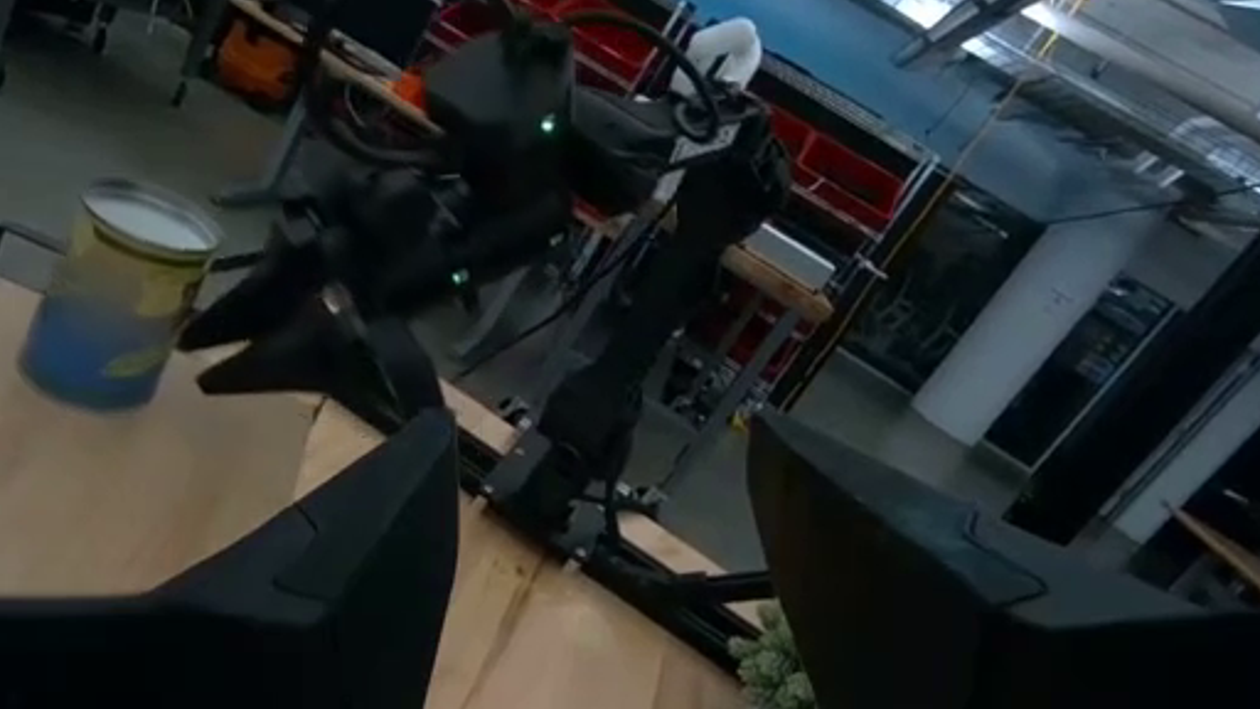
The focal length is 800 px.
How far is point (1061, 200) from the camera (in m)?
5.223
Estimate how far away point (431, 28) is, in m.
4.450
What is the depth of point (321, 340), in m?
0.389
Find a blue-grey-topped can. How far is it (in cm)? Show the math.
Position in the image: (114, 306)
Endpoints: (76, 406), (162, 191)
Span in pixels = √((162 - 76)² + (406 - 191)²) = 232 px
Real span ≈ 11.5 cm
Distance = focal length × real span / span in pixels = 800 × 11.5 / 232 = 39.7 cm
